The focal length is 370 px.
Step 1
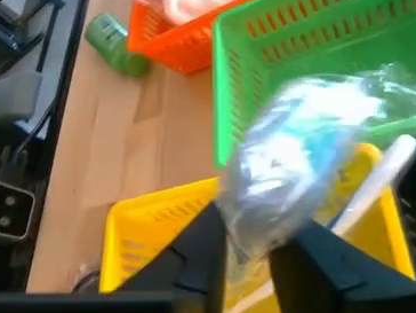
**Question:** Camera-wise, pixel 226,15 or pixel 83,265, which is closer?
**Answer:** pixel 226,15

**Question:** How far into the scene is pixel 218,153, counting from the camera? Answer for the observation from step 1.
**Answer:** about 19.5 cm

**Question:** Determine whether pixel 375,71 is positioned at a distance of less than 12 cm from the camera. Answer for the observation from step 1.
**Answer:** no

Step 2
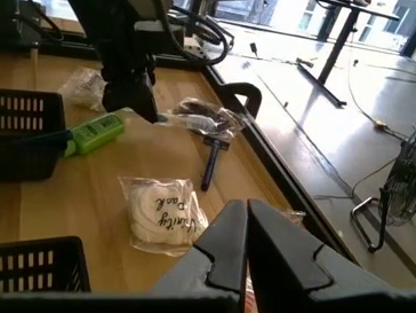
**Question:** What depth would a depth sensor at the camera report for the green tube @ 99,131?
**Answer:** about 46.6 cm

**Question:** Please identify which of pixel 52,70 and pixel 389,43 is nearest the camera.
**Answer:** pixel 52,70

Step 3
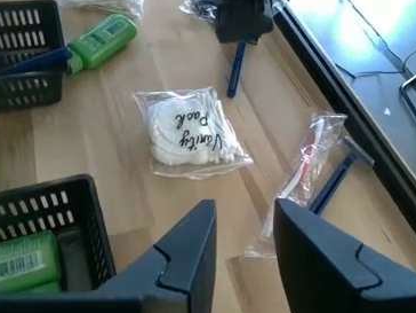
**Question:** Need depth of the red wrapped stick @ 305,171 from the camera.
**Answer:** about 36.1 cm

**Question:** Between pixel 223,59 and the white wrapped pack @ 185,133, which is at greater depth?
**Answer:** pixel 223,59

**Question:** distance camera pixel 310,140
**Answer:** about 38.4 cm

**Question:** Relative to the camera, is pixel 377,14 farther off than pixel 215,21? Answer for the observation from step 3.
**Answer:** yes

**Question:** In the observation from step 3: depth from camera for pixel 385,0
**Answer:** about 232.4 cm

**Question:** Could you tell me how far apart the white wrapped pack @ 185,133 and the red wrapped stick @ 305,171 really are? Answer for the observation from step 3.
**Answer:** about 12.3 cm

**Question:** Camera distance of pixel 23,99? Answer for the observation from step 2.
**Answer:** about 43.3 cm

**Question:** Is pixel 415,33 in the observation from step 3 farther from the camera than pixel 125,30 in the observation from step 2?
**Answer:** yes

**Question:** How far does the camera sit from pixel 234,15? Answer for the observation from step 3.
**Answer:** about 35.1 cm

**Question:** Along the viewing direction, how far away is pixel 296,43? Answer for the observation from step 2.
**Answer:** about 403.9 cm

